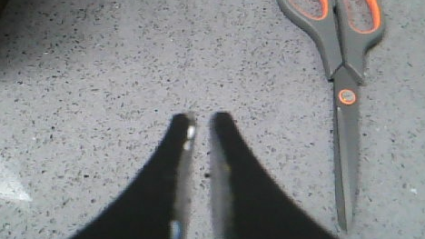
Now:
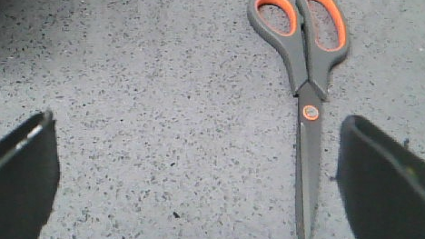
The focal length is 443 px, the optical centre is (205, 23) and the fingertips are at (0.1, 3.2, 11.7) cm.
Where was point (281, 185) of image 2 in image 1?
[320, 171]
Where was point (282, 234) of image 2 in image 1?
[323, 220]
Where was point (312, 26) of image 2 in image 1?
[345, 9]
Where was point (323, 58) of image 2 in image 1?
[358, 41]
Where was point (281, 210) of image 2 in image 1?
[321, 196]
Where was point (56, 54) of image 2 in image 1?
[89, 47]
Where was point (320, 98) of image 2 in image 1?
[356, 82]
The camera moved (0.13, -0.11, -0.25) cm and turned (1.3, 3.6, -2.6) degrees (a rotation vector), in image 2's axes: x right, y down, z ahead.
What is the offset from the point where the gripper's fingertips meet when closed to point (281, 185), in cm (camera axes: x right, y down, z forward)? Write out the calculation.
Match in image 1: (320, 171)
Lens distortion: small
With the camera's turn undone = (320, 171) rotated by (-1.3, -3.6, 2.6) degrees = (285, 185)
Shift in x = 285 − 281 = 4 px, too small to triangulate
Depth by eye ≈ 26.6 cm
Right of the camera = (x − centre x) × depth ÷ focal length = (281 − 205) × 26.6 ÷ 443 = 4.6 cm
Down from the camera = (y − centre y) × depth ÷ focal length = (185 − 23) × 26.6 ÷ 443 = 9.7 cm
Offset = (right, down, depth) − fingertips = (4.6, 9.7, 26.6) − (0.1, 3.2, 11.7) = (4.5, 6.5, 14.9) cm
Would closing now pinch that exact spot? no
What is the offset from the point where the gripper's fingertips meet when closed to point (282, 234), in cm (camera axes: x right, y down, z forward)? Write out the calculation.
Match in image 1: (323, 220)
Lens distortion: small
With the camera's turn undone = (323, 220) rotated by (-1.3, -3.6, 2.6) degrees = (286, 234)
Shift in x = 286 − 282 = 4 px, too small to triangulate
Depth by eye ≈ 24.7 cm
Right of the camera = (x − centre x) × depth ÷ focal length = (282 − 205) × 24.7 ÷ 443 = 4.3 cm
Down from the camera = (y − centre y) × depth ÷ focal length = (234 − 23) × 24.7 ÷ 443 = 11.8 cm
Offset = (right, down, depth) − fingertips = (4.3, 11.8, 24.7) − (0.1, 3.2, 11.7) = (4.2, 8.6, 13.0) cm
Would closing now pinch that exact spot? no
